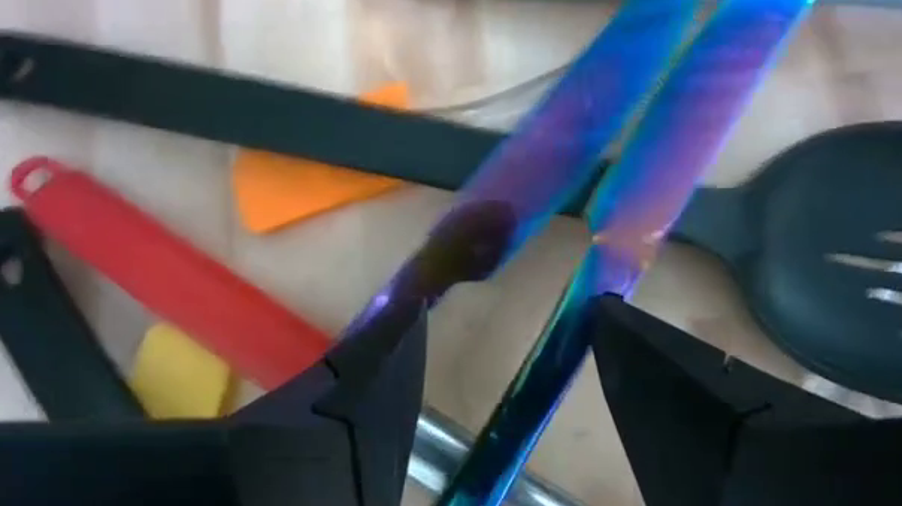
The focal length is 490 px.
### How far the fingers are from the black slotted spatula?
0.090 m.

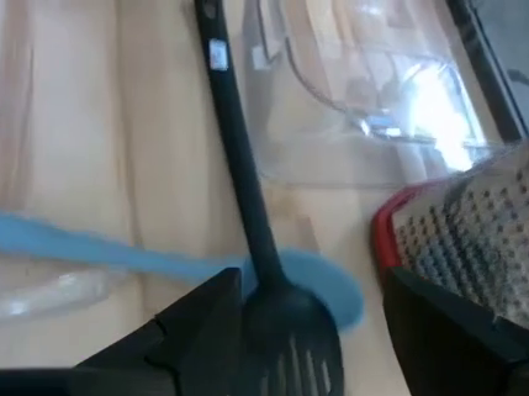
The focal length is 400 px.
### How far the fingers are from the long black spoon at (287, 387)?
0.140 m.

